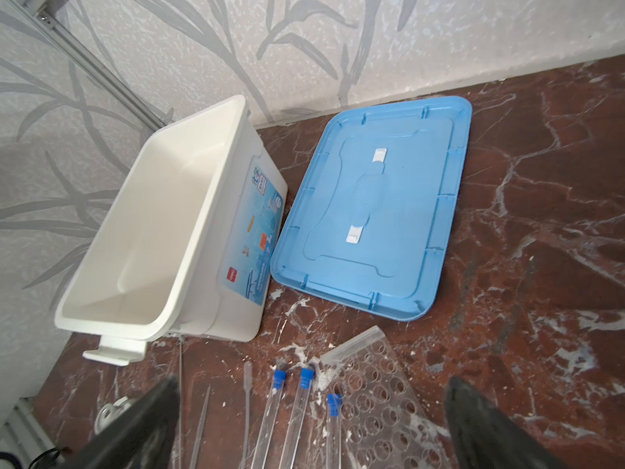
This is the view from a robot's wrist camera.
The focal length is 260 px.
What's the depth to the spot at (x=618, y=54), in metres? 0.366 m or so.
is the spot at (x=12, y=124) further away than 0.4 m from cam Yes.
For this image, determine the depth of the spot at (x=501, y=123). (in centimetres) 37.6 cm from the camera.
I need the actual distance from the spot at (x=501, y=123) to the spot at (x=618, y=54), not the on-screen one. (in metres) They're about 0.170 m apart.
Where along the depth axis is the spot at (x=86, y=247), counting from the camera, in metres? It's roughly 0.691 m from the lens.
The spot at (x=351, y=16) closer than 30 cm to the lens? No.
